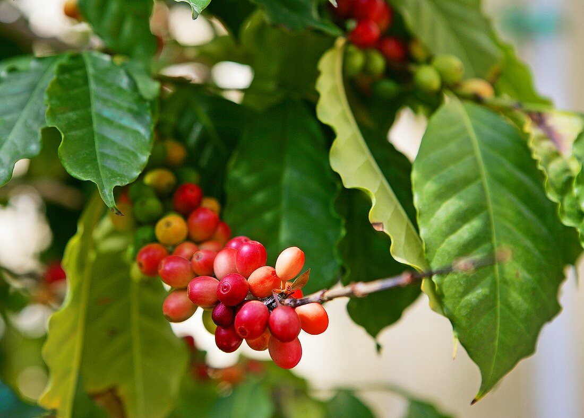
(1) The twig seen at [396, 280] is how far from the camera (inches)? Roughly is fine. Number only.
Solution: 11
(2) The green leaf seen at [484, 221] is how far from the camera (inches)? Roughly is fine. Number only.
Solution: 15
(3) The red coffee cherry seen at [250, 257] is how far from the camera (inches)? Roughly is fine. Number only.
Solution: 13
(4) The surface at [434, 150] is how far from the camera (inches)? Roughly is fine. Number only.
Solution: 16
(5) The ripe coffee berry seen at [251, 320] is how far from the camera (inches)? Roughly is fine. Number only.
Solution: 12
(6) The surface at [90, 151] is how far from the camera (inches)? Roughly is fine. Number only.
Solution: 14
